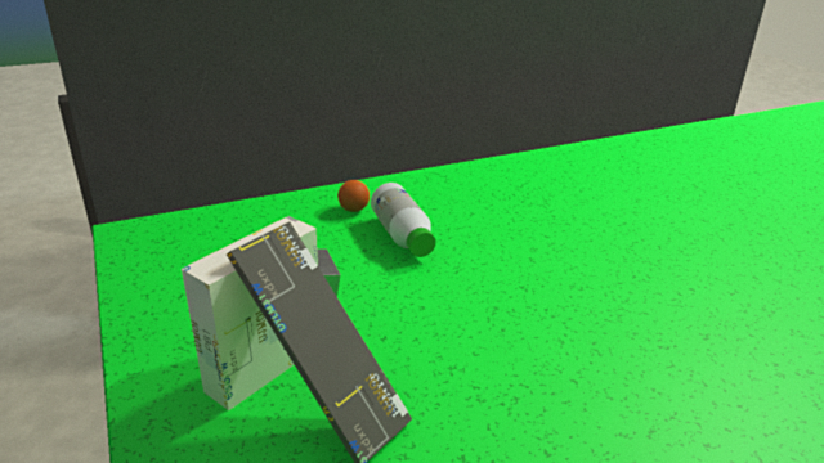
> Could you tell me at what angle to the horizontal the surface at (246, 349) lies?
90°
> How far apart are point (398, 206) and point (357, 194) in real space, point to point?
76 millimeters
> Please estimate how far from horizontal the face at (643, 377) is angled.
0°
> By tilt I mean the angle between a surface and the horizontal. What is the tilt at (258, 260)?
46°
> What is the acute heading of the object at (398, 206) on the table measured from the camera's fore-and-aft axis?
22°
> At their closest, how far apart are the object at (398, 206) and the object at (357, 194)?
12 millimeters
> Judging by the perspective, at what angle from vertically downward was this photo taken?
60°
